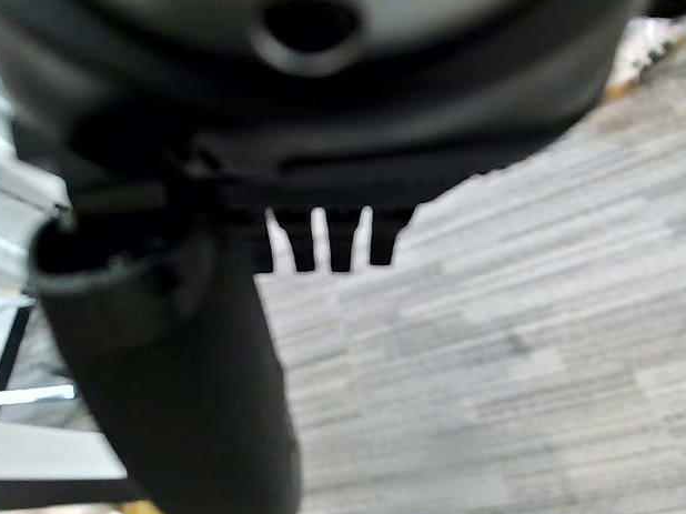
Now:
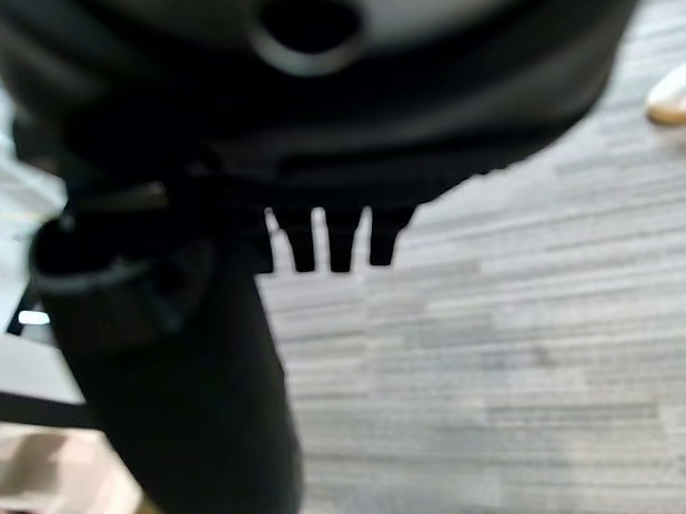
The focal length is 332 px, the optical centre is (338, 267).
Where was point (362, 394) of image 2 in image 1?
[353, 416]
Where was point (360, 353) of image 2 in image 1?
[344, 374]
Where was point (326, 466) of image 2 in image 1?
[328, 497]
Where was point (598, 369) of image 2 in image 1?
[571, 345]
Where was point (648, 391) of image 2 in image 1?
[621, 358]
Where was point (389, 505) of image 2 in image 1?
out of view
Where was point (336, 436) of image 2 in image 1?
[334, 465]
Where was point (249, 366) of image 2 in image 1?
on the gripper
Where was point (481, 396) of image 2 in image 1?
[467, 394]
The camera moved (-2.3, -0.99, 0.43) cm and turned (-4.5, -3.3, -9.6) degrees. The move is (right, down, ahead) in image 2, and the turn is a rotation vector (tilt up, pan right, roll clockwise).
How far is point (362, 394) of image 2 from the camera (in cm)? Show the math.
Match in image 1: (353, 416)
Lens distortion: small
Corrected for the turn = (353, 416) rotated by (4.5, 3.3, 9.6) degrees = (349, 388)
Shift in x = 349 - 362 = -13 px
Pixels from centre = 349 - 338 = 11 px
Depth = (focal length * move right - pixels from centre * move ahead) / shift = (332 * (-2.3) - 11 * 0.43) / (-13) = (-763.6 - 4.73) / (-13) = -768.33 / (-13) = 59.1 cm
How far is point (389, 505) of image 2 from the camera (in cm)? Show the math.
Match in image 1: out of view, so can't triangulate
Estimated depth ≈ 49.8 cm
